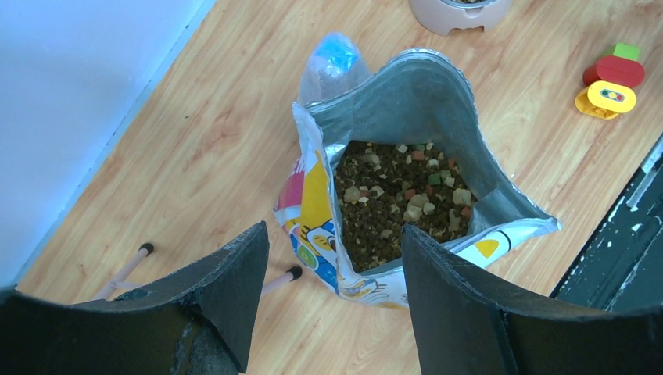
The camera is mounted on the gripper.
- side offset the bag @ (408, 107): 0.072 m right
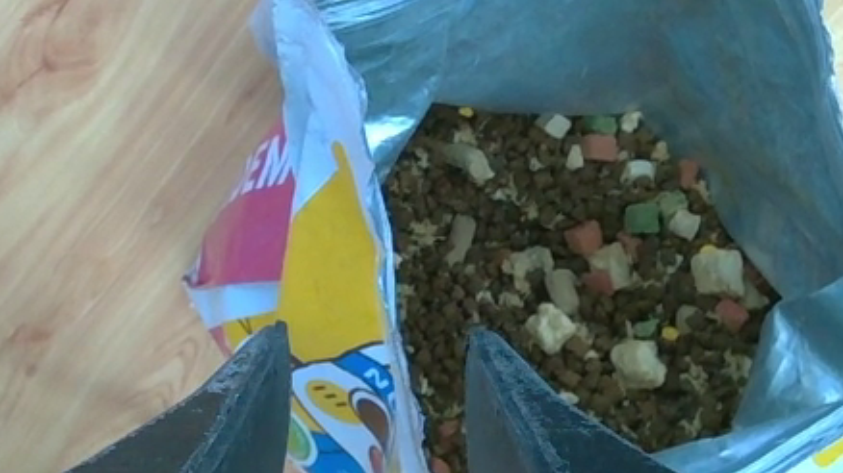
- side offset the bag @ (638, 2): 0.087 m right
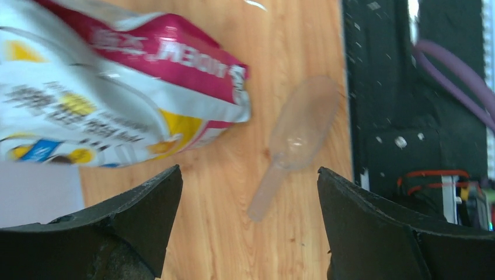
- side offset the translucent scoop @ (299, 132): 0.065 m right
